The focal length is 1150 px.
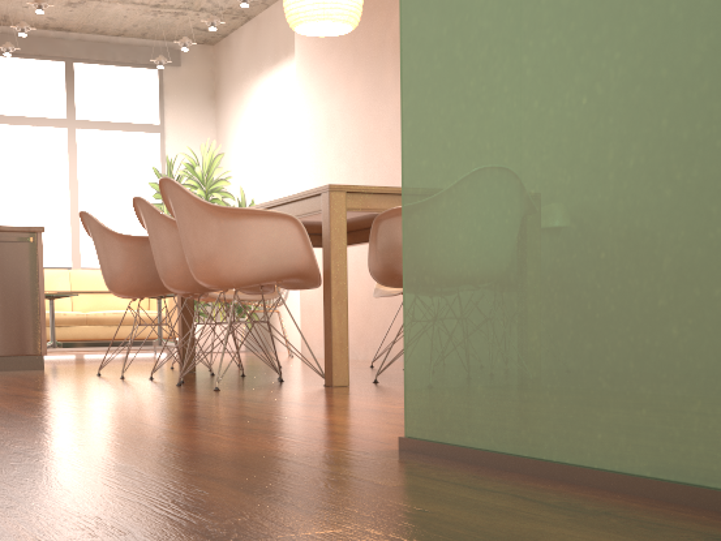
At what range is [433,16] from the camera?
7.11 ft

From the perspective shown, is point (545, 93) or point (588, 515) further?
point (545, 93)

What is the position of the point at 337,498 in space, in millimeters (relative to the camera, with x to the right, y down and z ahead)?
(-34, 325, 1620)

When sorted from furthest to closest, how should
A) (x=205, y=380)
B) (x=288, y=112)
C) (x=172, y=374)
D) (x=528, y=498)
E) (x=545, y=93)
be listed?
(x=288, y=112) → (x=172, y=374) → (x=205, y=380) → (x=545, y=93) → (x=528, y=498)

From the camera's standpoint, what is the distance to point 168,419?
3.12 m

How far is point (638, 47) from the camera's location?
65.2 inches

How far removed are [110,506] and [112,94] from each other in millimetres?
11620

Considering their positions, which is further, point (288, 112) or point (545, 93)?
point (288, 112)

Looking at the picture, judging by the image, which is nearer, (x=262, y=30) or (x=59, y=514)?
(x=59, y=514)

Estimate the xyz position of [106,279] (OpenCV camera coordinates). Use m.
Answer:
(-1.32, 0.05, 6.01)

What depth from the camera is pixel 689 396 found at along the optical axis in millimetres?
1536

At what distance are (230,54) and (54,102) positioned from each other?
6.39 feet

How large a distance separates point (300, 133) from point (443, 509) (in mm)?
7915

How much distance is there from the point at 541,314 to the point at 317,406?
1792 millimetres

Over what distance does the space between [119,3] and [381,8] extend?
172 inches

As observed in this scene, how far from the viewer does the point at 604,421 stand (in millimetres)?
1694

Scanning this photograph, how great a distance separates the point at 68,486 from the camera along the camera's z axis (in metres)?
1.78

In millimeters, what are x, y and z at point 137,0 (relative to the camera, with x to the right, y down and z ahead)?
(-2146, -2567, 11475)

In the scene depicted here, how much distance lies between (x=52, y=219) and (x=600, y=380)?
11.3 m

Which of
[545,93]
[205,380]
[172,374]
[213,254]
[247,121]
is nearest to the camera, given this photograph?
[545,93]

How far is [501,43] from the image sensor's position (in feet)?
6.45

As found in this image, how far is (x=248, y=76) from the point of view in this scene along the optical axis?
1232cm

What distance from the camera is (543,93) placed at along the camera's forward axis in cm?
185
